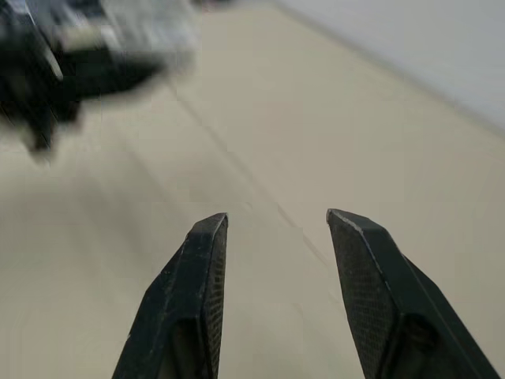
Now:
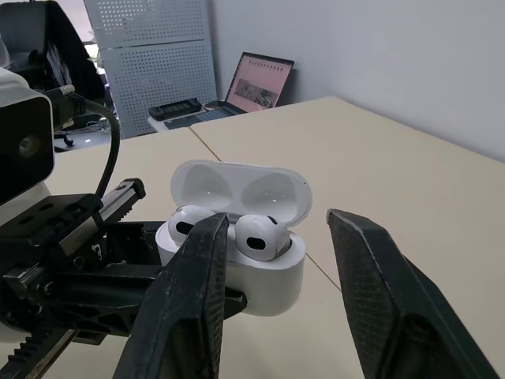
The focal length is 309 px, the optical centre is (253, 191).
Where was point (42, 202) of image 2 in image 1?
out of view
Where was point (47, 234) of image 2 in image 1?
moved
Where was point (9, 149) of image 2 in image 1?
moved
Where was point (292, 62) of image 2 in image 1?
out of view
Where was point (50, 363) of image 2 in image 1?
moved
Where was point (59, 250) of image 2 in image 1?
moved
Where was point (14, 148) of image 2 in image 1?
moved
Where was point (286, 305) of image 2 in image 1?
moved
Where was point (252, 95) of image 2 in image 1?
out of view
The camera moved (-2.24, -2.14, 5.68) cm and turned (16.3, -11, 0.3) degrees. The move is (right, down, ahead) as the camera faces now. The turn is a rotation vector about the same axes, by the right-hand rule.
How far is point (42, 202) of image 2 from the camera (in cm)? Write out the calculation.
In image 1: out of view, so can't triangulate
Depth ≈ 13.5 cm
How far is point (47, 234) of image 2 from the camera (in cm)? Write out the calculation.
In image 1: it moved, so can't triangulate
Depth ≈ 11.2 cm
